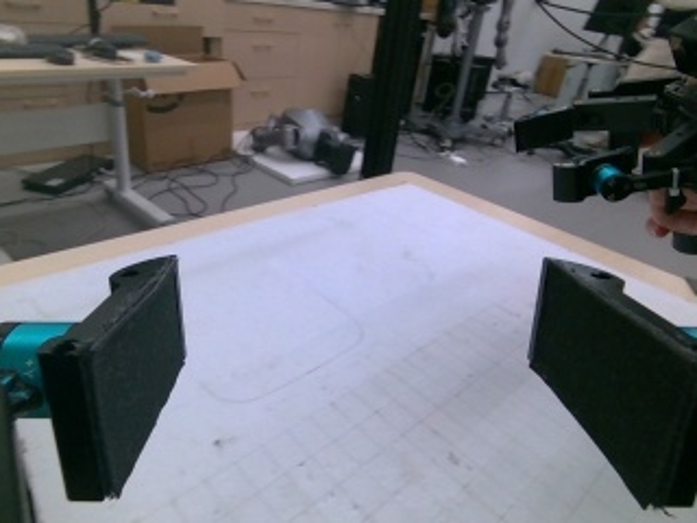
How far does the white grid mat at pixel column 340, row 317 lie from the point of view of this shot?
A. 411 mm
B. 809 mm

A

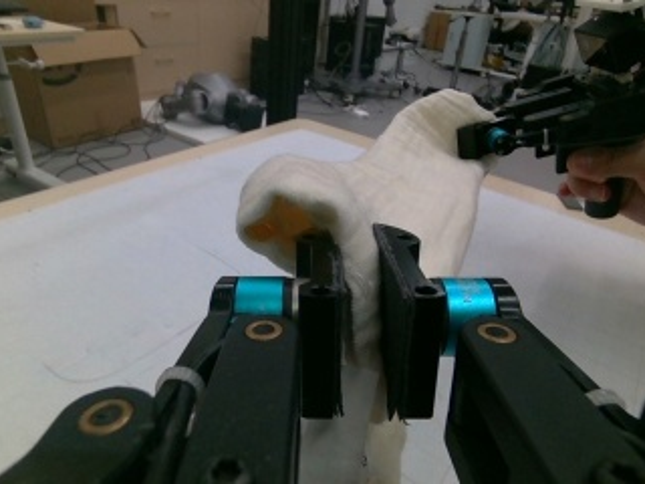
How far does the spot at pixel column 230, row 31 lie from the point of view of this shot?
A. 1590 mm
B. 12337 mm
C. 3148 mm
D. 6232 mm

C

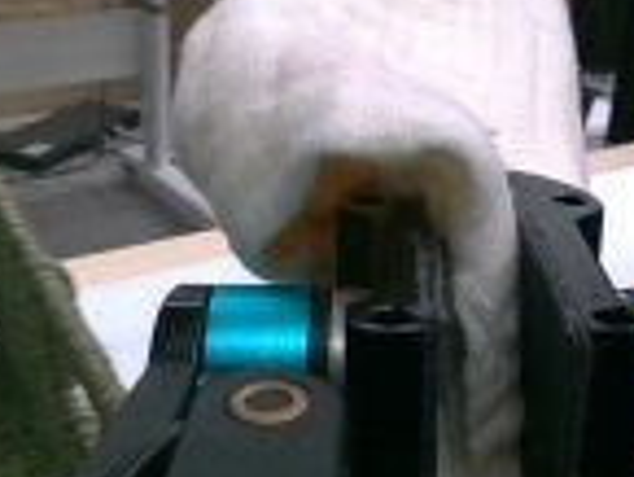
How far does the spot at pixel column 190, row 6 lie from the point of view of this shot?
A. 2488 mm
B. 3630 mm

A

